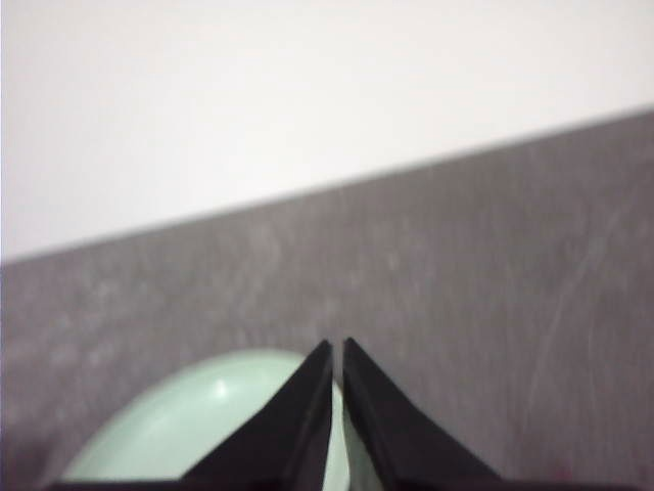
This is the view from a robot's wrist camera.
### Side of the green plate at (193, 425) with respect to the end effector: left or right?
Should be left.

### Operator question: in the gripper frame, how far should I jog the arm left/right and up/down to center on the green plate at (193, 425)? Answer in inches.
It's 4.2in to the left and 7.1in down.

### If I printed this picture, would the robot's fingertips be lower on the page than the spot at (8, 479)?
No.

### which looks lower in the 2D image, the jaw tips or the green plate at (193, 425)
The green plate at (193, 425) is lower in the 2D image.

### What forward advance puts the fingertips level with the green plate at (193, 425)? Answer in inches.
Approx. 6.7in.

